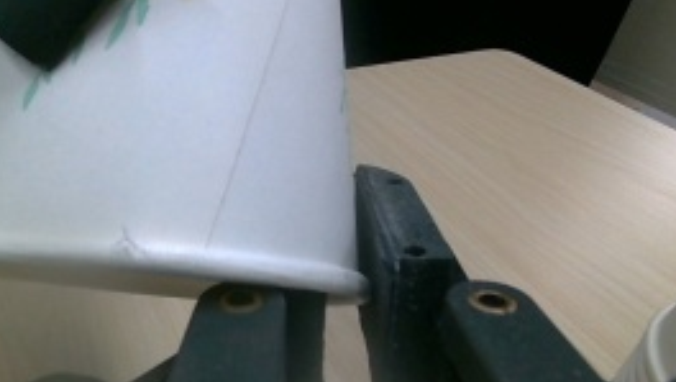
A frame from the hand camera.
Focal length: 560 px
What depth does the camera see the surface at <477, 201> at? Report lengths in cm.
~38.5 cm
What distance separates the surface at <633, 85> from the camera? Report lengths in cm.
~175.1 cm
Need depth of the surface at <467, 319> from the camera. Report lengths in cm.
~6.9 cm
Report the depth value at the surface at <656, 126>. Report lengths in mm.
~519 mm
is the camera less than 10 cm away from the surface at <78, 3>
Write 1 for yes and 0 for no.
1
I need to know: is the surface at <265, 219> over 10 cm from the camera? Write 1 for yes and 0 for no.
0
